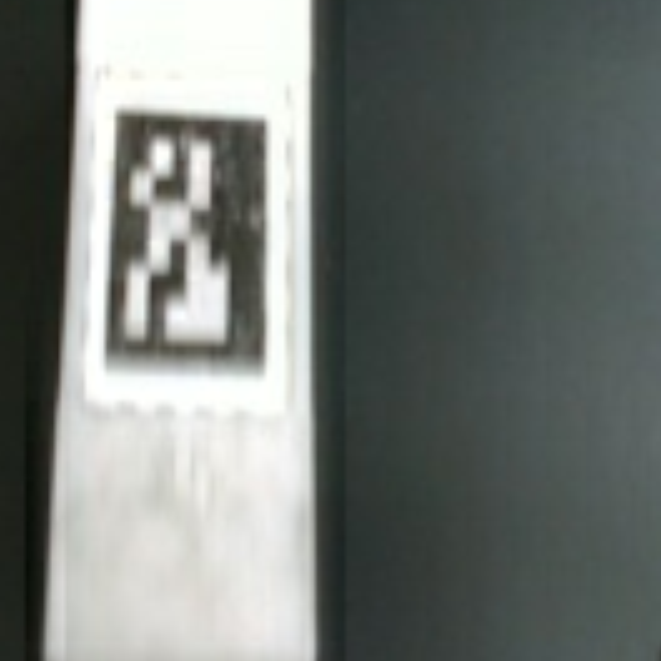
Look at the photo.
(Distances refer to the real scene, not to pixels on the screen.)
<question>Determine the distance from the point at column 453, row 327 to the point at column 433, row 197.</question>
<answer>approx. 1.3 centimetres</answer>
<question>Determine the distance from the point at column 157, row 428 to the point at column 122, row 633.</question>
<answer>approx. 1.4 centimetres</answer>
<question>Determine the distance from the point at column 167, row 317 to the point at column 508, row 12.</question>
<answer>approx. 7.5 centimetres</answer>
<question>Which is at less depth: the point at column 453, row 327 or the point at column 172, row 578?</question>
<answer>the point at column 172, row 578</answer>
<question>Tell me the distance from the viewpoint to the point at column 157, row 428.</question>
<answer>approx. 9.4 centimetres</answer>
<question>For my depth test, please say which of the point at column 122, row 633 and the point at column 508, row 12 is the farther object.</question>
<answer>the point at column 508, row 12</answer>
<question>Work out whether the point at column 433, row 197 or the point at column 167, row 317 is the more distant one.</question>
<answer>the point at column 433, row 197</answer>
